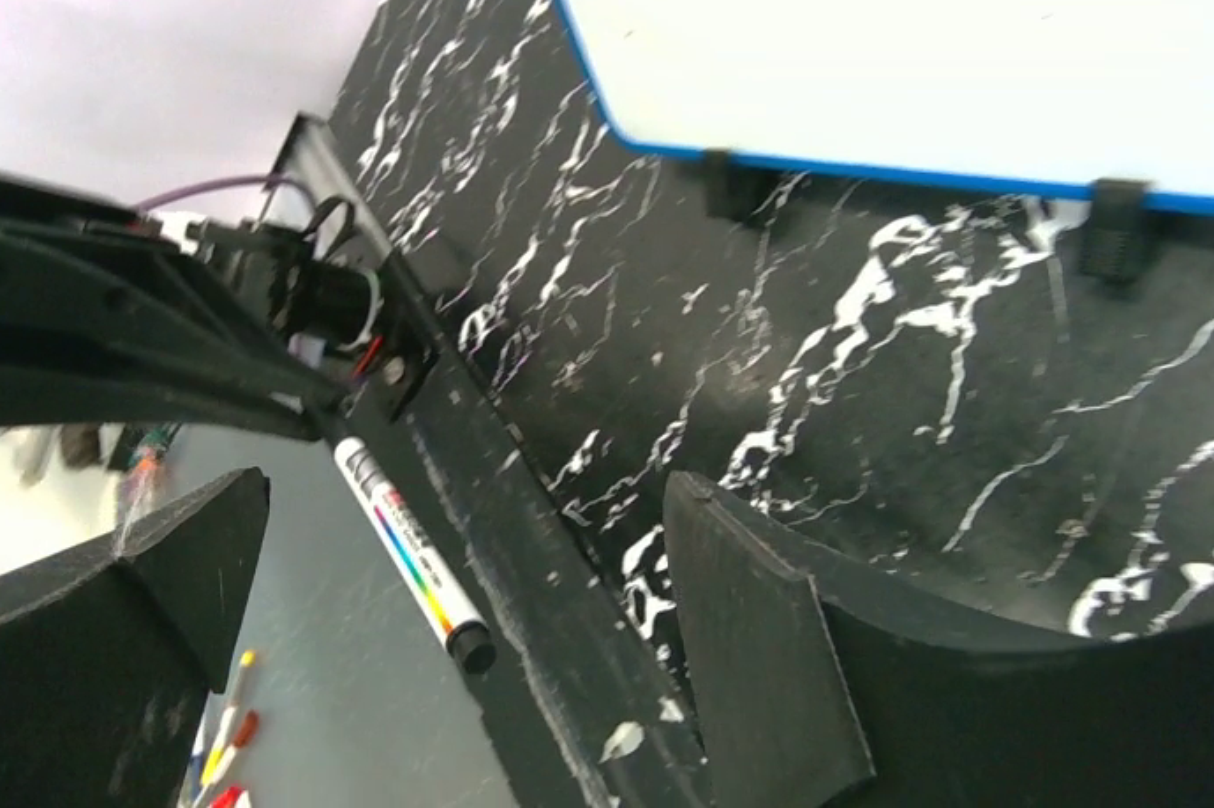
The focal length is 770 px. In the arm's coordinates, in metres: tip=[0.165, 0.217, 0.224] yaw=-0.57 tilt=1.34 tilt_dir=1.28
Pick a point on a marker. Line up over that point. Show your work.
Marker: pixel (458, 627)
Spot straight below the gripper: (908, 559)
Offset right in the image ~ -0.030 m
Offset up in the image ~ -0.025 m
Image right, in the arm's axes = (cos(yaw), sin(yaw)) = (cos(-0.57), sin(-0.57)) = (0.842, -0.540)
Image up, in the arm's axes = (-sin(yaw), cos(yaw)) = (0.540, 0.842)
Move = offset right * image right + offset up * image up = -0.030 * (0.842, -0.540) + (-0.025) * (0.540, 0.842) = (-0.039, -0.005) m
Goal = tip + move = (0.165, 0.217) + (-0.039, -0.005) = (0.126, 0.212) m
Distance to move = sqrt((-0.039)**2 + (-0.005)**2) = 0.039 m
Lined up to begin with (within 0.02 m)? 0.039 >= 0.02, so no
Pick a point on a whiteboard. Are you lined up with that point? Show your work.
Whiteboard: pixel (1035, 78)
Spot straight below the gripper: (908, 559)
Offset right in the image ~ 0.085 m
Offset up in the image ~ 0.127 m
Image right, in the arm's axes = (cos(yaw), sin(yaw)) = (cos(-0.57), sin(-0.57)) = (0.842, -0.540)
Image up, in the arm's axes = (-sin(yaw), cos(yaw)) = (0.540, 0.842)
Move = offset right * image right + offset up * image up = 0.085 * (0.842, -0.540) + 0.127 * (0.540, 0.842) = (0.140, 0.061) m
Goal = tip + move = (0.165, 0.217) + (0.140, 0.061) = (0.305, 0.278) m
Distance to move = sqrt(0.140**2 + 0.061**2) = 0.153 m
Lined up (within 0.02 m)? 0.153 >= 0.02, so no
